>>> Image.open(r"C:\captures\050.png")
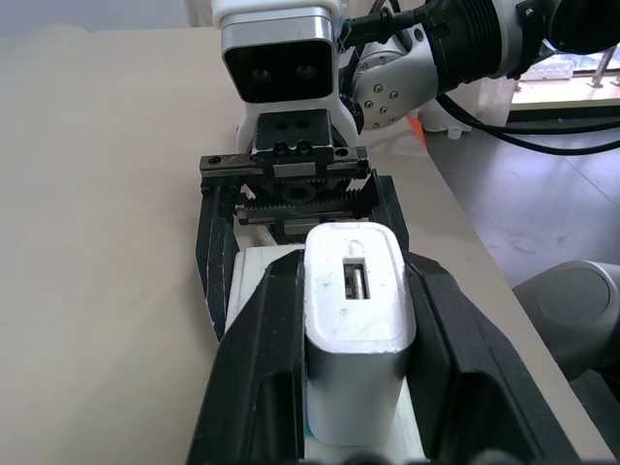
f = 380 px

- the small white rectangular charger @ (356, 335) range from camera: 8 centimeters
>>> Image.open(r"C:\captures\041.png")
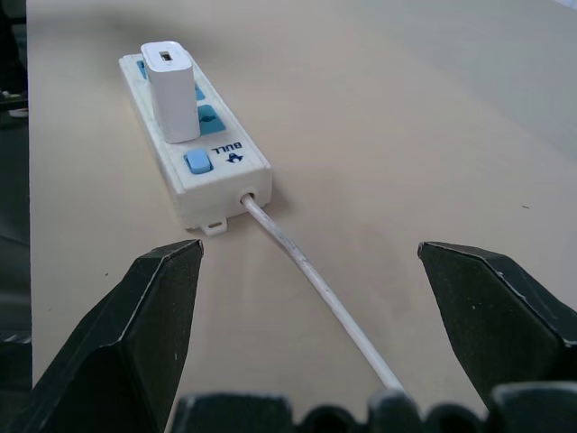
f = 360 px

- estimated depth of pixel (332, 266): 19 centimeters
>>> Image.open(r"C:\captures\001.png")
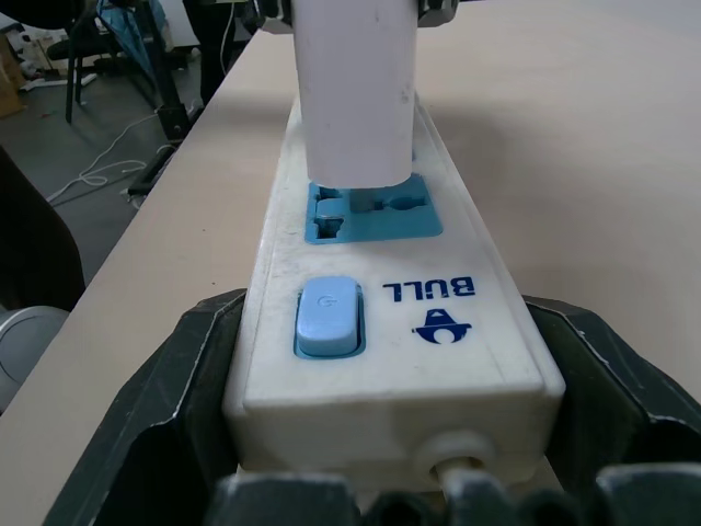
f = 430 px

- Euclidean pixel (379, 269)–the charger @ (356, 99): 3 centimeters
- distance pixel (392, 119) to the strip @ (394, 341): 4 centimeters
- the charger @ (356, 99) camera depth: 8 centimeters
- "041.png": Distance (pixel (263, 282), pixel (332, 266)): 4 centimeters
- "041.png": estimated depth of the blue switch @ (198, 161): 19 centimeters
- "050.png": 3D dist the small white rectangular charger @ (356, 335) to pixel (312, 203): 12 centimeters
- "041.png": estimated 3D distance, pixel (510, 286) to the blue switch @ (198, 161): 16 centimeters
